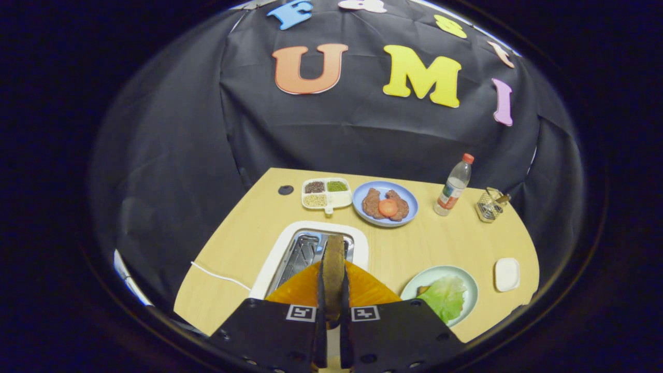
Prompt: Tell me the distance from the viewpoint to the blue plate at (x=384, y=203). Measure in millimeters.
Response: 472 mm

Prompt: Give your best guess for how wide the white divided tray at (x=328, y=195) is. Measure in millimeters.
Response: 155 mm

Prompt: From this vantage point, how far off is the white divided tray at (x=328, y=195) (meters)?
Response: 0.512 m

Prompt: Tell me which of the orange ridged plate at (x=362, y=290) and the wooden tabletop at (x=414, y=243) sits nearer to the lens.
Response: the orange ridged plate

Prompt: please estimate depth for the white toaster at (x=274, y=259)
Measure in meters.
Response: 0.166 m

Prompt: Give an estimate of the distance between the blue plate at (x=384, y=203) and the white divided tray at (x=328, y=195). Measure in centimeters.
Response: 17.3 cm

